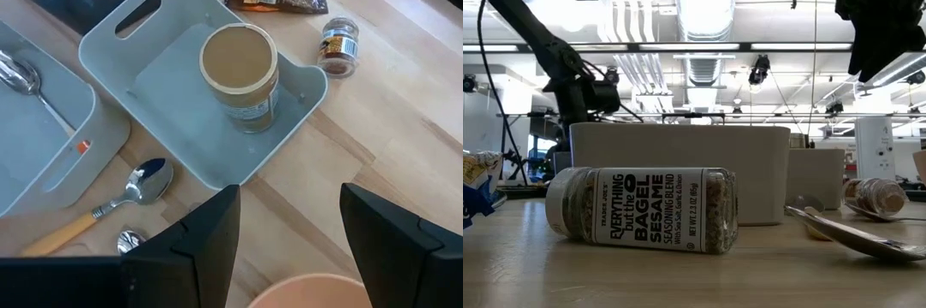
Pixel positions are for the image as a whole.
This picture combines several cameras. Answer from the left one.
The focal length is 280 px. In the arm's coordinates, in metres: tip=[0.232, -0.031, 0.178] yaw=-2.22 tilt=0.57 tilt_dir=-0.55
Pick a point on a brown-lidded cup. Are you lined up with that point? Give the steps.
Brown-lidded cup: at (239, 75)
Where the gripper would land: (290, 207)
Gap right in the image ≈ -0.039 m
Gap up in the image ≈ 0.092 m
Image right, in the arm's axes = (cos(yaw), sin(yaw)) = (cos(-2.22), sin(-2.22)) = (-0.605, -0.797)
Image up, in the arm's axes = (-sin(yaw), cos(yaw)) = (0.797, -0.605)
Move = gap right · image right + gap up · image up = -0.039 · (-0.605, -0.797) + 0.092 · (0.797, -0.605) = (0.097, -0.025) m
New position = tip + move = (0.232, -0.031) + (0.097, -0.025) = (0.329, -0.056) m
Length of the move = √(0.097² + (-0.025)²) = 0.100 m
Lined up (within 0.02 m)? 0.100 ≥ 0.02, so no
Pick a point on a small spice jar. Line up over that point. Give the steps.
Small spice jar: at (340, 46)
Where the gripper would land: (290, 207)
Gap right in the image ≈ 0.050 m
Gap up in the image ≈ 0.162 m
Image right, in the arm's axes = (cos(yaw), sin(yaw)) = (cos(-2.22), sin(-2.22)) = (-0.605, -0.797)
Image up, in the arm's axes = (-sin(yaw), cos(yaw)) = (0.797, -0.605)
Move = gap right · image right + gap up · image up = 0.050 · (-0.605, -0.797) + 0.162 · (0.797, -0.605) = (0.099, -0.138) m
New position = tip + move = (0.232, -0.031) + (0.099, -0.138) = (0.331, -0.169) m
Length of the move = √(0.099² + (-0.138)²) = 0.170 m
Lined up before moving (within 0.02 m)? 0.170 ≥ 0.02, so no
